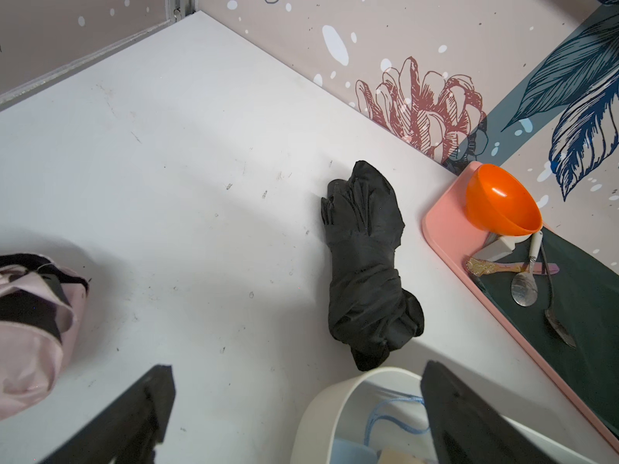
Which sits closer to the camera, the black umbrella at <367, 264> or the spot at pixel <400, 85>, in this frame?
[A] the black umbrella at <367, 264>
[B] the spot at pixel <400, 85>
[A] the black umbrella at <367, 264>

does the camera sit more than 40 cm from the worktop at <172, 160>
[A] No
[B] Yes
[A] No

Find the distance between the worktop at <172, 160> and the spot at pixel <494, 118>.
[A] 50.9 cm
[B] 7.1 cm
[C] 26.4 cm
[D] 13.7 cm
[A] 50.9 cm

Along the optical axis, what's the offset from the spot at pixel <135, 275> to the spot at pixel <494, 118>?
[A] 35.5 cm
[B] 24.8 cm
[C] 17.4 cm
[B] 24.8 cm

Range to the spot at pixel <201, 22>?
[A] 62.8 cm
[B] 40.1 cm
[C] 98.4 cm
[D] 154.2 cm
[B] 40.1 cm

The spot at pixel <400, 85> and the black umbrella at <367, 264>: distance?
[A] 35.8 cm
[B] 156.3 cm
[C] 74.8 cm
[A] 35.8 cm

